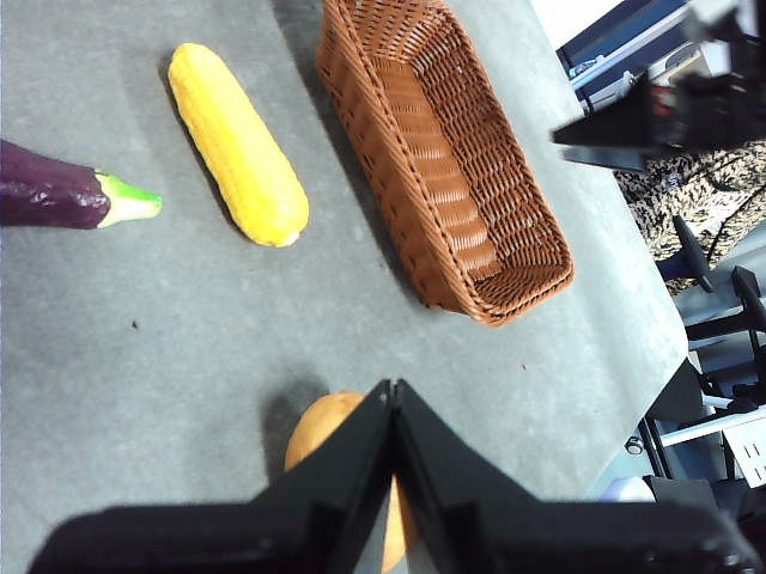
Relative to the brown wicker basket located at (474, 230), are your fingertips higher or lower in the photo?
lower
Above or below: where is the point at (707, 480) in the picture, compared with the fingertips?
below
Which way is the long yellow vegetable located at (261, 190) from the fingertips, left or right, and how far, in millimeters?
75 mm left
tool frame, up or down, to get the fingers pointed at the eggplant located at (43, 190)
up
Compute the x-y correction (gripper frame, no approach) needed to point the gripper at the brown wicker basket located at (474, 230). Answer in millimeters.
78 mm right and 56 mm down
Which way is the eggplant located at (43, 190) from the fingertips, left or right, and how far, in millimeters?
151 mm left
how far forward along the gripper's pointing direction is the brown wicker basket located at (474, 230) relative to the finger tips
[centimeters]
38.3 cm
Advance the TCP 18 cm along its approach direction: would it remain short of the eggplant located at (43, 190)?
no
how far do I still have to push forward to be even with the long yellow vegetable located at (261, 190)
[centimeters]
19.6 cm
